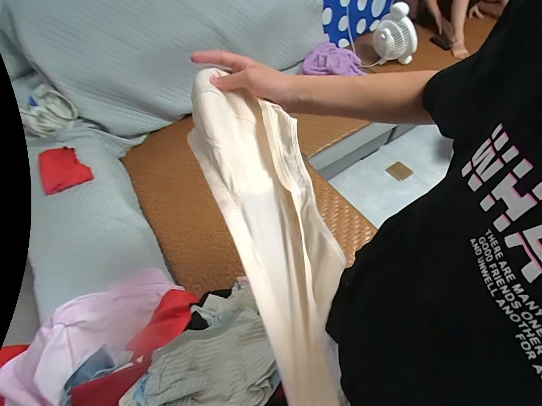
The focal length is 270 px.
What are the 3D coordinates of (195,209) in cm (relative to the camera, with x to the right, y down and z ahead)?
(-30.2, 2.5, 107.3)

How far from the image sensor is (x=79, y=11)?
96.3 centimetres

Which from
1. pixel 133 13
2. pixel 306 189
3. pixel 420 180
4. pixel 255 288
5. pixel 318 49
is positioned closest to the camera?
pixel 255 288

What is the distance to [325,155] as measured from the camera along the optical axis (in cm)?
126.0

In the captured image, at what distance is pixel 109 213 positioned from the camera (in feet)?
2.935

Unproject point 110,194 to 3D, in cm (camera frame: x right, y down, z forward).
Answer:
(-54.9, -3.0, 91.9)

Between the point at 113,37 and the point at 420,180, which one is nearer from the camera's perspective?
the point at 113,37

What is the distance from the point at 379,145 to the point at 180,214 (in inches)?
50.15

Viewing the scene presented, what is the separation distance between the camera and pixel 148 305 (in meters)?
0.658

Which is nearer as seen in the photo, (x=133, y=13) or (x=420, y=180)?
(x=133, y=13)

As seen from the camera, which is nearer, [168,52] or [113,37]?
[113,37]

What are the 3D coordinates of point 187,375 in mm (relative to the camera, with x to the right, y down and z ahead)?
(-158, 328, 512)

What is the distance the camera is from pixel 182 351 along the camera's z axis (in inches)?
21.40

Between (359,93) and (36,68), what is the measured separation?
1.184 m

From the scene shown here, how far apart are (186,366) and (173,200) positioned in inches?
27.77

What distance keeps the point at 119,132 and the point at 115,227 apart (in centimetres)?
51.7

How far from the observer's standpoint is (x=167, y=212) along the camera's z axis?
3.519 ft

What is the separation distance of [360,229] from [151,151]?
977 mm

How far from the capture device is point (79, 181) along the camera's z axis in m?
0.927

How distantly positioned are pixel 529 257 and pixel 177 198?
42.68 inches

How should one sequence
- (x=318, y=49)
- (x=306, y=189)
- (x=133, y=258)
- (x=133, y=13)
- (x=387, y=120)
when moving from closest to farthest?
(x=306, y=189) < (x=387, y=120) < (x=133, y=258) < (x=133, y=13) < (x=318, y=49)

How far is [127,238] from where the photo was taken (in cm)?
88.9

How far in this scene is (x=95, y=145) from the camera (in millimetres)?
1096
